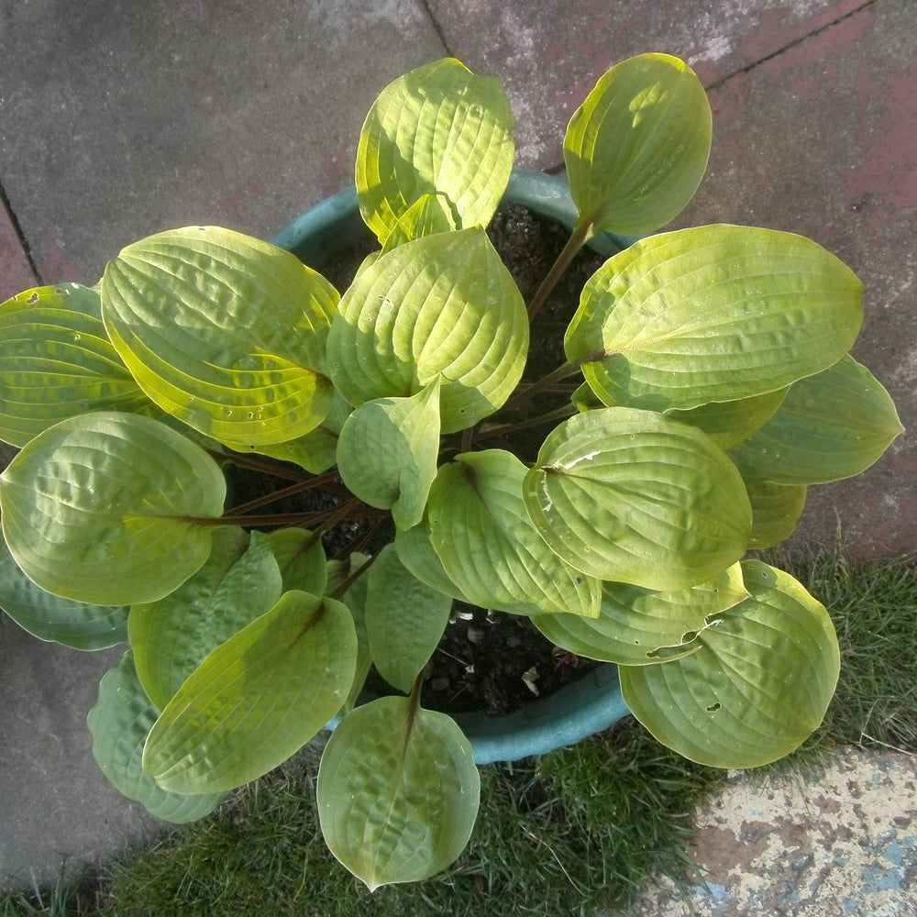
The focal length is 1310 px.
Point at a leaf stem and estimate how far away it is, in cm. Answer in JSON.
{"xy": [560, 266], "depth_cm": 88.9}
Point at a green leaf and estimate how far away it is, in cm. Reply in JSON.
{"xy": [713, 316], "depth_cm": 74.0}
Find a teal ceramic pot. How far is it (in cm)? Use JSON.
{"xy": [601, 682], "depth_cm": 92.9}
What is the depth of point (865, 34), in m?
1.108
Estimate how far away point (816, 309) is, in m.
0.725
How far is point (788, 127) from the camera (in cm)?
111.7
